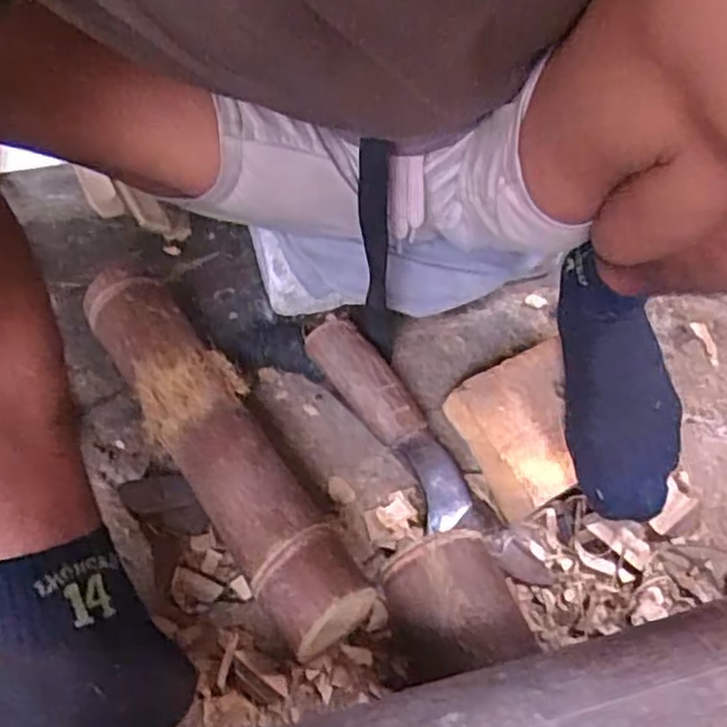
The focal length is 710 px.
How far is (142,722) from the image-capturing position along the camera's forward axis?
1.391 feet

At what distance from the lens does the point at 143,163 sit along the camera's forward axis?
1.468ft

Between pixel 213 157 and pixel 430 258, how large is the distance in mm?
225

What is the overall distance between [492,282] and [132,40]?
0.412 metres

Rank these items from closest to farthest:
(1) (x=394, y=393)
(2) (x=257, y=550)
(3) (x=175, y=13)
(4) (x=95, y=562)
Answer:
(3) (x=175, y=13)
(4) (x=95, y=562)
(2) (x=257, y=550)
(1) (x=394, y=393)

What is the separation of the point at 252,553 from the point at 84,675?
124 millimetres

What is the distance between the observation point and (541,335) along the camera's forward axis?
68.7 cm

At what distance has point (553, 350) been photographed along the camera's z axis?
1.981 ft

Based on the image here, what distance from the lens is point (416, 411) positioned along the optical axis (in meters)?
0.586

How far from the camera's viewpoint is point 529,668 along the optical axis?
0.390 m

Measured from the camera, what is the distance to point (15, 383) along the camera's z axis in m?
0.380

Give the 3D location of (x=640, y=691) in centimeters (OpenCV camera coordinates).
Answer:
(14.6, 17.3, 37.6)

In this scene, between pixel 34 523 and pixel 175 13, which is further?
pixel 34 523

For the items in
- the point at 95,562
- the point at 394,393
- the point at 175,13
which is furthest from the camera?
the point at 394,393

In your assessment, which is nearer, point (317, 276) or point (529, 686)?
point (529, 686)

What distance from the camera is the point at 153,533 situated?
544mm

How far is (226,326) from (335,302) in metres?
0.106

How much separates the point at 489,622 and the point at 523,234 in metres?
0.248

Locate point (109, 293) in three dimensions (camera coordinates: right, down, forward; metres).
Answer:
(-0.212, -0.058, 0.596)

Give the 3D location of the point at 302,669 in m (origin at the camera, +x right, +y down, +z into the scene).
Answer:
(-0.042, 0.210, 0.490)

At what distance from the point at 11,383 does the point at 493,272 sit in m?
0.408

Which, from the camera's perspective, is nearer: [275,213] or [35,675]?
[35,675]

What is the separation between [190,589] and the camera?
0.522 meters
